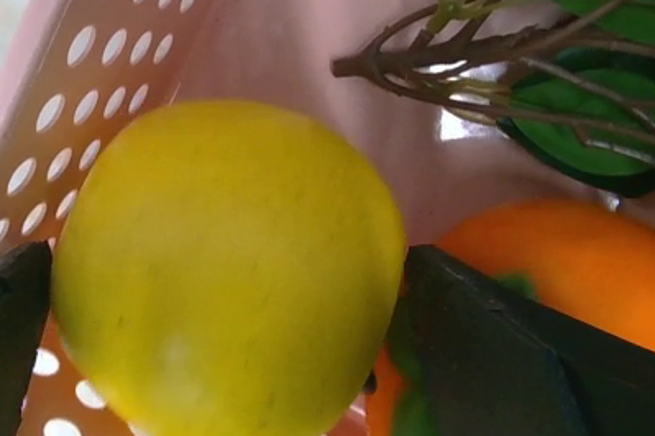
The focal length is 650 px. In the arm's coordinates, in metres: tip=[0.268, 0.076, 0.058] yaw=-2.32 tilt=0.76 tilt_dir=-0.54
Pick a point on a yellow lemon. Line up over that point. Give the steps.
Yellow lemon: pixel (233, 243)
Going straight down, the gripper lands at: (230, 258)
Offset right in the picture ≈ 0.008 m
Offset up in the picture ≈ 0.012 m
Picture right, in the arm's axes = (cos(yaw), sin(yaw)) = (cos(-2.32), sin(-2.32)) = (-0.681, -0.732)
Picture up, in the arm's axes = (-sin(yaw), cos(yaw)) = (0.732, -0.681)
Move = offset right × picture right + offset up × picture up = 0.008 × (-0.681, -0.732) + 0.012 × (0.732, -0.681) = (0.003, -0.014) m
Target = tip + move = (0.268, 0.076) + (0.003, -0.014) = (0.271, 0.062) m
Distance to move = √(0.003² + (-0.014)²) = 0.014 m
Lined up before the move (within 0.02 m)? 0.014 < 0.02, so yes
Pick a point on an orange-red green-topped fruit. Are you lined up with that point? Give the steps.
Orange-red green-topped fruit: pixel (598, 264)
Going straight down, the gripper lands at: (230, 258)
Offset right in the picture ≈ 0.077 m
Offset up in the picture ≈ 0.006 m
Picture right, in the arm's axes = (cos(yaw), sin(yaw)) = (cos(-2.32), sin(-2.32)) = (-0.681, -0.732)
Picture up, in the arm's axes = (-sin(yaw), cos(yaw)) = (0.732, -0.681)
Move = offset right × picture right + offset up × picture up = 0.077 × (-0.681, -0.732) + 0.006 × (0.732, -0.681) = (-0.048, -0.060) m
Target = tip + move = (0.268, 0.076) + (-0.048, -0.060) = (0.220, 0.016) m
Distance to move = √((-0.048)² + (-0.060)²) = 0.077 m
Lined up (within 0.02 m)? 0.077 ≥ 0.02, so no
